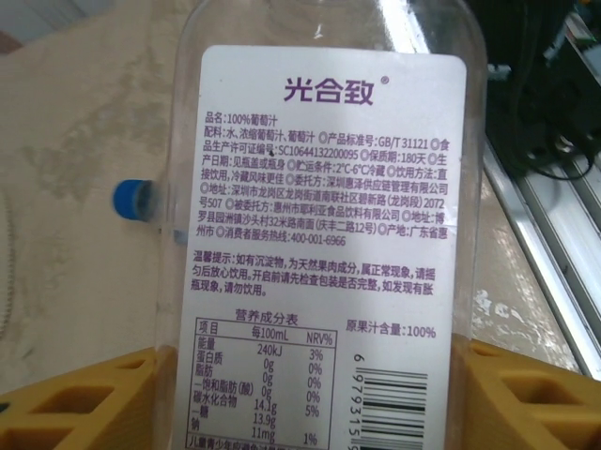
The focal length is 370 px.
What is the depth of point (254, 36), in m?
0.073
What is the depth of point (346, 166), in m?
0.071
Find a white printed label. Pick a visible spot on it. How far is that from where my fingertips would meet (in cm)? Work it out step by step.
Where the fingertips would meet: at (299, 355), depth ≈ 9.4 cm
White printed label: at (315, 337), depth ≈ 7.0 cm
Ahead = object depth − fingertip depth = 7.0 − 9.4 = -2.4 cm
Right of the fingertips ≈ 0.3 cm
Down from the fingertips ≈ -1.2 cm
Distance = √(ahead² + right² + down²) = √((-2.4)² + 0.3² + (-1.2)²) = 2.7 cm
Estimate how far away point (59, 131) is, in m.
0.370
